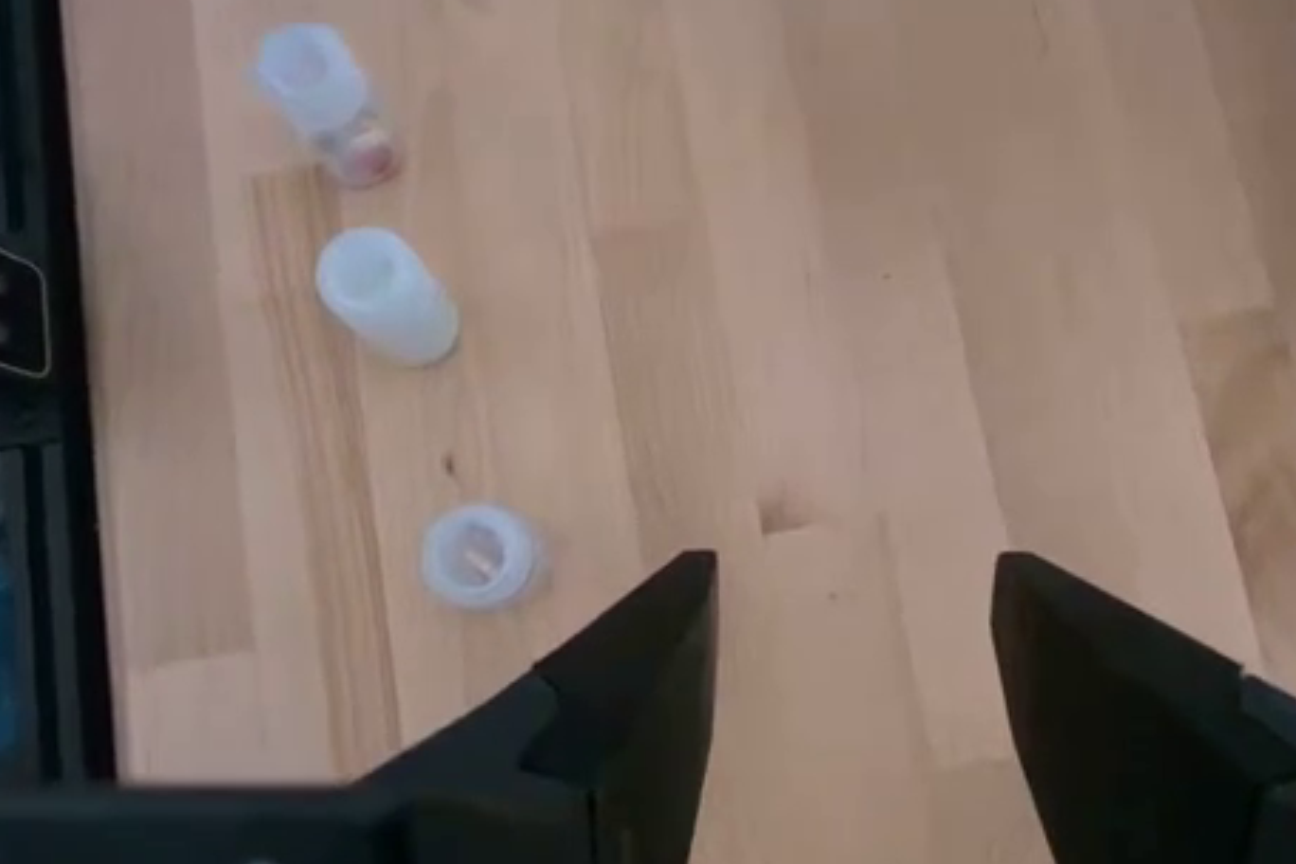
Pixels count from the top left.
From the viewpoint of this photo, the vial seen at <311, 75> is 307 mm away.
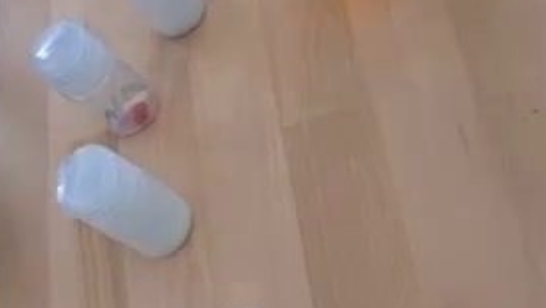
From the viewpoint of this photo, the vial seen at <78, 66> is 304 mm away.
